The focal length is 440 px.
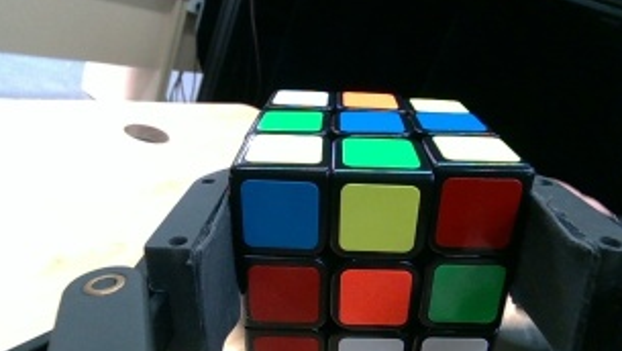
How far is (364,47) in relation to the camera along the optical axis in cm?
143.3

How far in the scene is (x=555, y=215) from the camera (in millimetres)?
81

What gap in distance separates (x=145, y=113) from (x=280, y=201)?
0.503 meters

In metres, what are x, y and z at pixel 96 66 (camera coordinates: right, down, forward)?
(-0.934, -0.476, 1.969)

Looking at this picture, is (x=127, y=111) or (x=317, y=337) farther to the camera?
(x=127, y=111)

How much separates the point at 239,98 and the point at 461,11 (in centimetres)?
84.3

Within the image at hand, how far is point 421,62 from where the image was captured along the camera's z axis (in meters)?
1.333

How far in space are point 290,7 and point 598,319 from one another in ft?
5.386

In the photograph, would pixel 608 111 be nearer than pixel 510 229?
No

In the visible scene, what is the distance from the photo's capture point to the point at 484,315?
0.096m

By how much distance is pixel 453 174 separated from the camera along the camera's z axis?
0.286 ft

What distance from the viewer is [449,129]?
11.1cm

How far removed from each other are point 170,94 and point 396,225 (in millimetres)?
2086

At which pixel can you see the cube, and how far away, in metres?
(380, 241), 0.092 metres

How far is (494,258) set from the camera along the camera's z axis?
9.3 cm

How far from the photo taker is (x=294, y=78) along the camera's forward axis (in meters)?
1.589

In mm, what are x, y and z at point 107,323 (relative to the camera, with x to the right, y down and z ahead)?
(-29, 21, 63)
